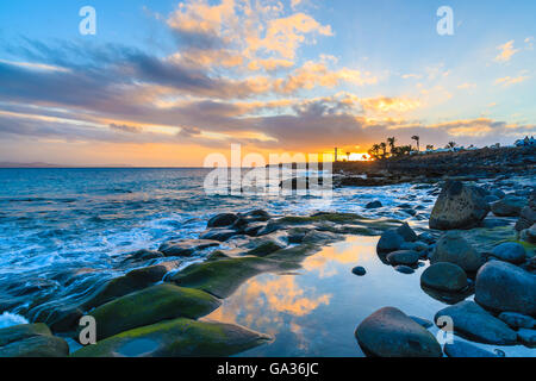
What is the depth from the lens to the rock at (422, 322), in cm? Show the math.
Opposite edges: (410, 315), (431, 326)
True span parallel to the image plane ~ 33.1 cm
Apparent span = sqrt((431 - 410)**2 + (326 - 315)**2) = 24 px
Focal length ~ 260 px
Distance from the camera = focal length * true span / apparent span = 260 * 33.1 / 24 = 358.6 cm
